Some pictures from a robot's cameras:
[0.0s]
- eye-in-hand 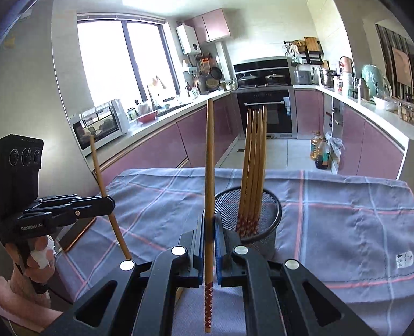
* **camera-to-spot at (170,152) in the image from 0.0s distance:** 3.7 feet.
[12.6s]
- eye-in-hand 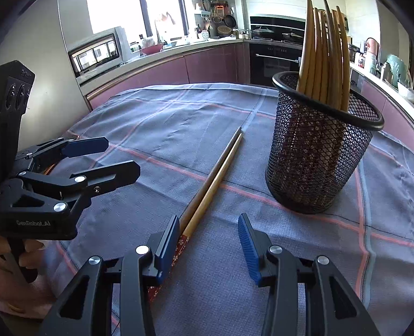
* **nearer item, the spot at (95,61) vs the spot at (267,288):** The spot at (267,288).
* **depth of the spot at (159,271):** 0.2 feet.
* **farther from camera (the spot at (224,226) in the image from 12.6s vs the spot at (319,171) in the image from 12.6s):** The spot at (224,226) in the image from 12.6s.
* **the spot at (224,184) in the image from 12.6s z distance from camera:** 0.5 feet.
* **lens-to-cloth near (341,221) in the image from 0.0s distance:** 0.6 feet.
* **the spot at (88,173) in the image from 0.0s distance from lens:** 1.8 feet.
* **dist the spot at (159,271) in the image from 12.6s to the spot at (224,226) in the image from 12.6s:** 0.2 feet.
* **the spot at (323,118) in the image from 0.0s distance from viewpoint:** 5.5 feet.
